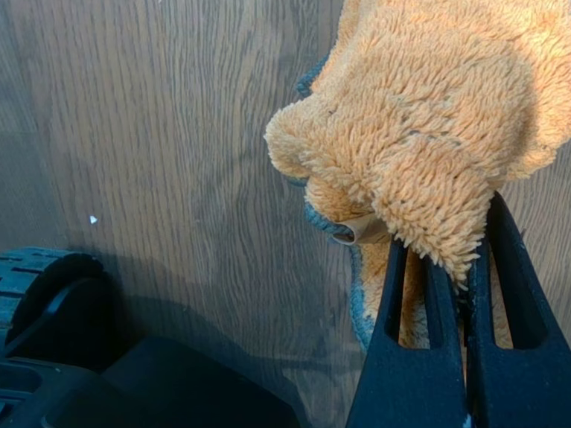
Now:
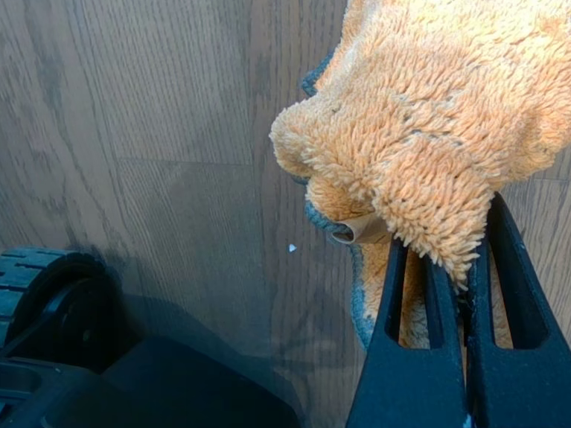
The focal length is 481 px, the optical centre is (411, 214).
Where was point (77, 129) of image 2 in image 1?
out of view
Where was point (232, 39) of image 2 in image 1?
out of view
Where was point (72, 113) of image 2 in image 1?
out of view
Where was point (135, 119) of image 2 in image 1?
out of view
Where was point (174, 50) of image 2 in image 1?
out of view
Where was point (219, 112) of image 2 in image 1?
out of view
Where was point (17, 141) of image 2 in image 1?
out of view
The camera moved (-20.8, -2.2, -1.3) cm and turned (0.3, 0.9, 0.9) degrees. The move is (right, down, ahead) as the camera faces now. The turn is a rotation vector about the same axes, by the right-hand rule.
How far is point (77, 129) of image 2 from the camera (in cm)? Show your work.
Same point in image 1: out of view, so can't triangulate
Depth by eye ≈ 41.1 cm
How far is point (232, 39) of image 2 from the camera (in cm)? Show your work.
Same point in image 1: out of view, so can't triangulate
Depth by eye ≈ 37.9 cm
